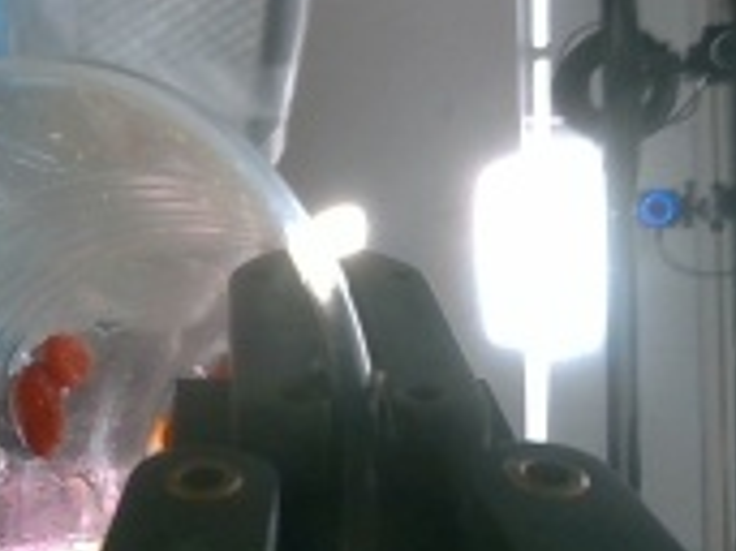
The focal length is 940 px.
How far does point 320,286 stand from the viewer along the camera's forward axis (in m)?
0.095

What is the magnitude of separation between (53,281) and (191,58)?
0.210 feet

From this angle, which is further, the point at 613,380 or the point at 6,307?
the point at 613,380

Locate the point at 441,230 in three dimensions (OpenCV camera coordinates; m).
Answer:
(0.172, -0.113, 2.366)

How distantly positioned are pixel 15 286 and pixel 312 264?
0.075m

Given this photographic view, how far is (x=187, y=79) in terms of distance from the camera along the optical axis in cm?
19.3

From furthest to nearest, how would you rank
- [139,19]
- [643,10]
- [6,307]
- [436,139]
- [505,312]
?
[436,139] → [505,312] → [643,10] → [139,19] → [6,307]

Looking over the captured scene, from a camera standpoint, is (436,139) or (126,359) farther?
(436,139)

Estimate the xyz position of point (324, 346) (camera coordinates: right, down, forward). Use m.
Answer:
(-0.004, 0.007, 0.090)

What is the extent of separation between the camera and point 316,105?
274.5 cm

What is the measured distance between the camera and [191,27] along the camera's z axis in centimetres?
18.8

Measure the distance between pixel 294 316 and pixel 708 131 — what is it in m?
1.540

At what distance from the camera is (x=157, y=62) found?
0.189 metres

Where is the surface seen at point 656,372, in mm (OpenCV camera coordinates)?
(507, 173, 1769)

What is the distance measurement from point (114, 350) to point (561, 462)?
97 millimetres

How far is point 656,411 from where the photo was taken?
5.830 feet

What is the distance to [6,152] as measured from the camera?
13.3 cm

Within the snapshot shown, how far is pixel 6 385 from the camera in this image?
0.151m

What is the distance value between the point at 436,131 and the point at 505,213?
1.227 ft

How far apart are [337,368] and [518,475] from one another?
0.020 m

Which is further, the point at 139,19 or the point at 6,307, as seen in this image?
the point at 139,19

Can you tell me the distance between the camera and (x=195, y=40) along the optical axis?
19.0cm

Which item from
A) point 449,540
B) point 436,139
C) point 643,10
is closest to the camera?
point 449,540
